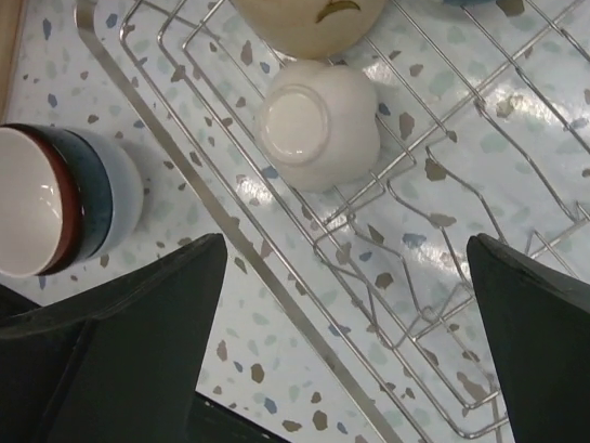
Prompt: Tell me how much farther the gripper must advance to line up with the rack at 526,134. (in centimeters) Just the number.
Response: 13.9

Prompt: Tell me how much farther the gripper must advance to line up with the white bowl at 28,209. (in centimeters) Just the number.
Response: 14.4

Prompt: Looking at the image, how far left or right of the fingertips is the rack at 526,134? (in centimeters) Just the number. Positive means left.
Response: -12.6

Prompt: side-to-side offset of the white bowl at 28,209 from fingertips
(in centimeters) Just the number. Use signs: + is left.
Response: 28.3

